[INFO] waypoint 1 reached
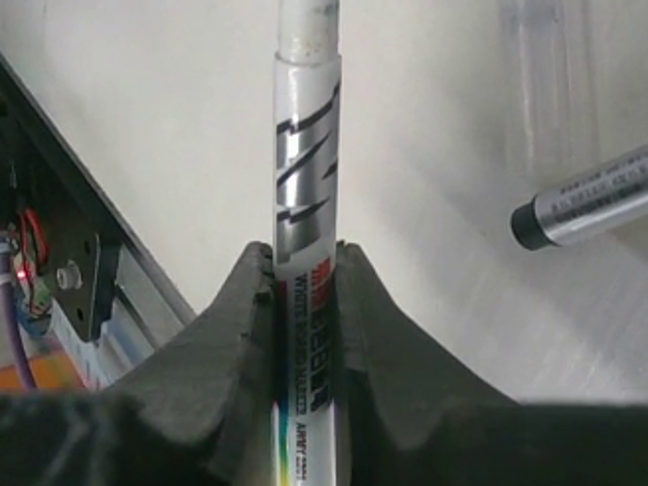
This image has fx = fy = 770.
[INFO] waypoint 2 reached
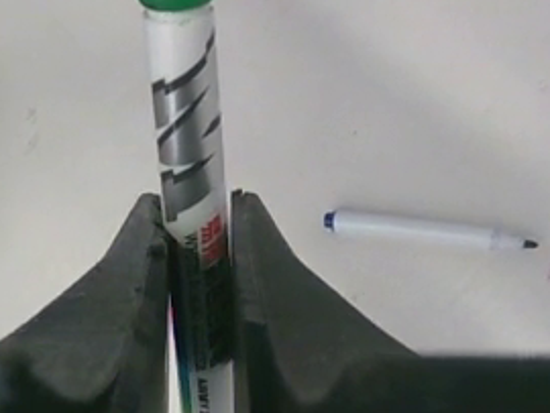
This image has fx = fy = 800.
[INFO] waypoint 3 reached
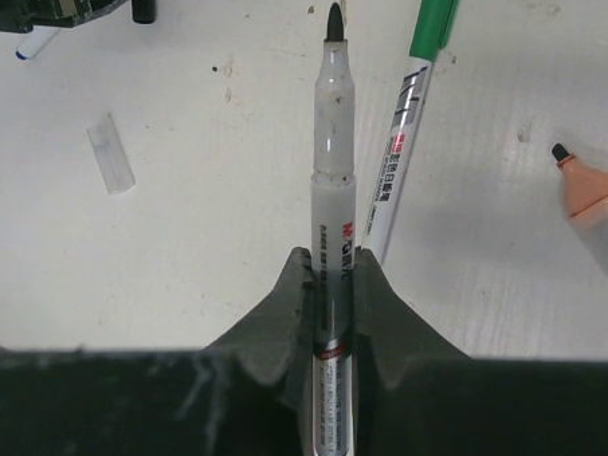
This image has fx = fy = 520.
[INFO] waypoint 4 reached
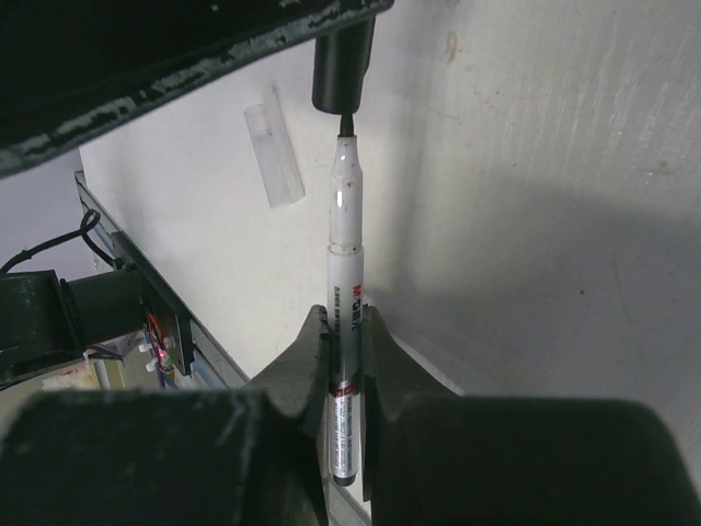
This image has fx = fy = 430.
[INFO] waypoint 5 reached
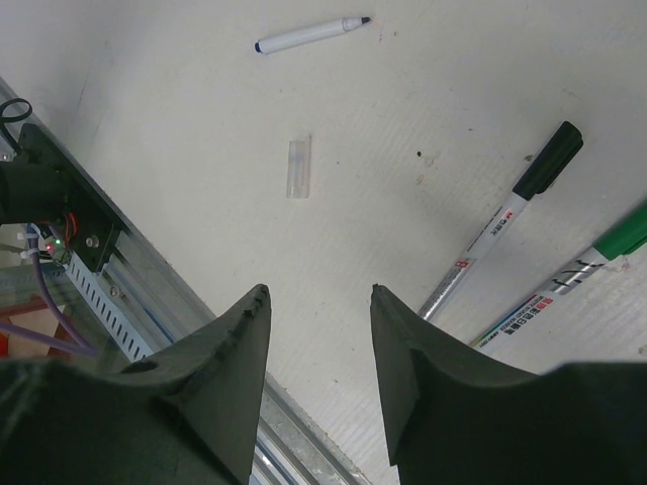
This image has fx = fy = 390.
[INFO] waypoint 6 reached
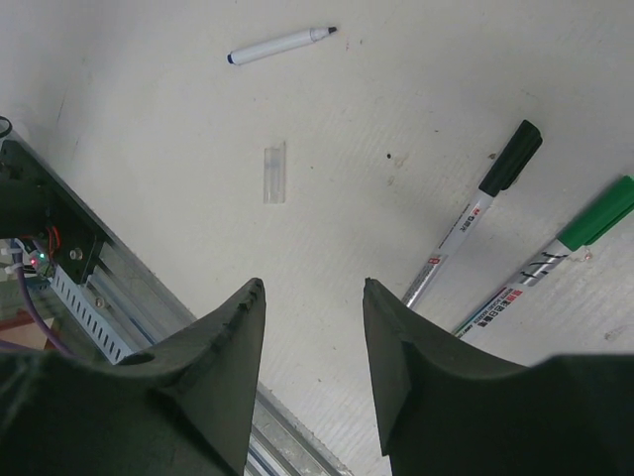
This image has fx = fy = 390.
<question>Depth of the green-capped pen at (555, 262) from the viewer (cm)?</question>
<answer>~19.9 cm</answer>
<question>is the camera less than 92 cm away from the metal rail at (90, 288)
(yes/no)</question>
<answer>yes</answer>
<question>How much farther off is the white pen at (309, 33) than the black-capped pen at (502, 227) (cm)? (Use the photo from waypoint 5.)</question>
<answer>~5.1 cm</answer>
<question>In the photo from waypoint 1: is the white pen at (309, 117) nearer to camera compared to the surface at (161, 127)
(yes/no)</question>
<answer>yes</answer>
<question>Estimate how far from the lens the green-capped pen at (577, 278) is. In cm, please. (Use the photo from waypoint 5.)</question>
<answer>~19.7 cm</answer>
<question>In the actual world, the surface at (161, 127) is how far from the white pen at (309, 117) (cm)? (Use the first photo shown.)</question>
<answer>~16.1 cm</answer>
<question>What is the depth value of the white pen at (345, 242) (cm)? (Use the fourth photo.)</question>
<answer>~10.8 cm</answer>
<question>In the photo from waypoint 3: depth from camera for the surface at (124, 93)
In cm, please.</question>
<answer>~29.9 cm</answer>
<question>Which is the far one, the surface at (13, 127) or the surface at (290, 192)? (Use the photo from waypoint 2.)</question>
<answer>the surface at (13, 127)</answer>
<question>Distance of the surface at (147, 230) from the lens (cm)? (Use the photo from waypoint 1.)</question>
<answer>~28.5 cm</answer>
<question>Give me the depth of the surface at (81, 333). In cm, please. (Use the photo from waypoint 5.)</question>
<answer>~44.6 cm</answer>
